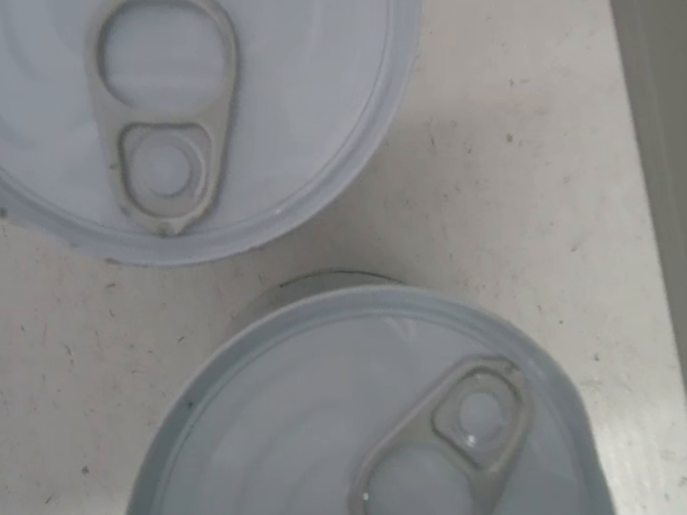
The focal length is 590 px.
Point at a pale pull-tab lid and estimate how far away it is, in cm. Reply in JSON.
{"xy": [161, 149], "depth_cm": 8.7}
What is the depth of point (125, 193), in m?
0.086
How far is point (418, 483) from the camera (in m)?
0.090
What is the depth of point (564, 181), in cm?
15.7
